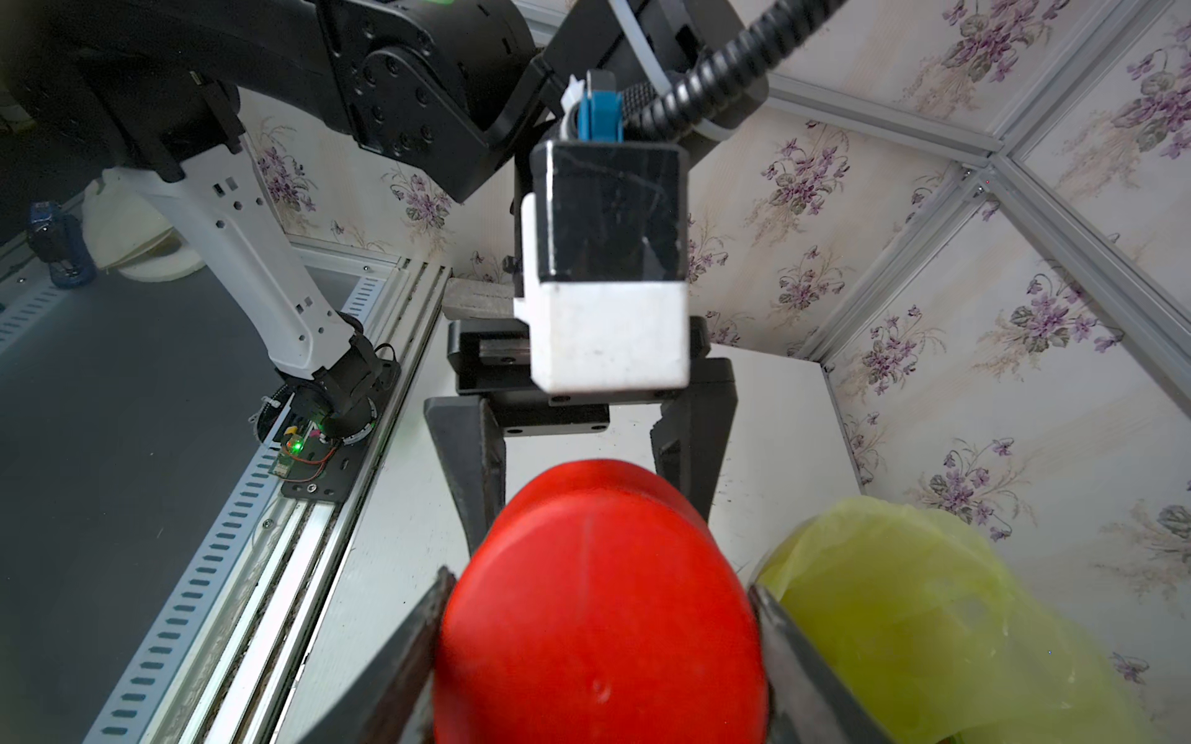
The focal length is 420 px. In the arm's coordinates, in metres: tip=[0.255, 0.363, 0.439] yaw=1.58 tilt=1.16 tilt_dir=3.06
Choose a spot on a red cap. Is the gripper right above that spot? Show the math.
Red cap: at (597, 642)
Where the gripper would land: (602, 607)
Gap right in the image ≈ -0.006 m
Gap up in the image ≈ -0.010 m
Image right, in the arm's axes = (cos(yaw), sin(yaw)) = (cos(1.58), sin(1.58)) = (-0.009, 1.000)
Image up, in the arm's axes = (-sin(yaw), cos(yaw)) = (-1.000, -0.009)
Move = gap right × image right + gap up × image up = -0.006 × (-0.009, 1.000) + (-0.010) × (-1.000, -0.009) = (0.010, -0.006) m
New position = tip + move = (0.255, 0.363) + (0.010, -0.006) = (0.265, 0.357) m
Length of the move = √(0.010² + (-0.006)²) = 0.012 m
Lined up (within 0.02 m)? 0.012 < 0.02, so yes
